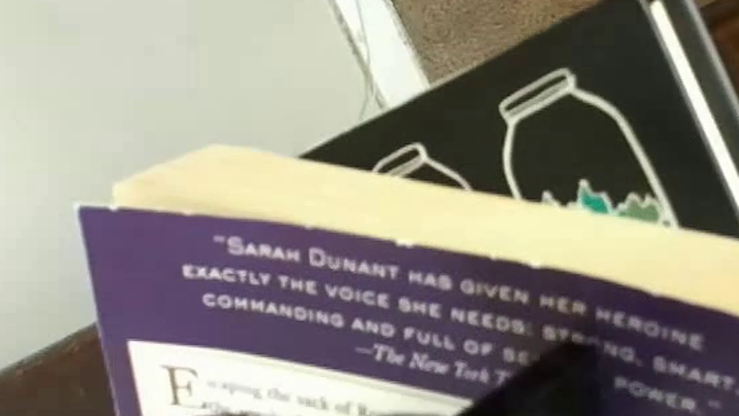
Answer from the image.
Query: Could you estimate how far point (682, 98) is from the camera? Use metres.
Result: 0.168
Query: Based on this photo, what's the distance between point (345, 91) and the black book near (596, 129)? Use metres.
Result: 0.957
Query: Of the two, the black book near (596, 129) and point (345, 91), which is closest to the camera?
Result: black book near (596, 129)
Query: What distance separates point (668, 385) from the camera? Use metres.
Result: 0.134
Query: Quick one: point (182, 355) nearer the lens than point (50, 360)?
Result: yes
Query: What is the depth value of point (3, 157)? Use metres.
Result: 0.788
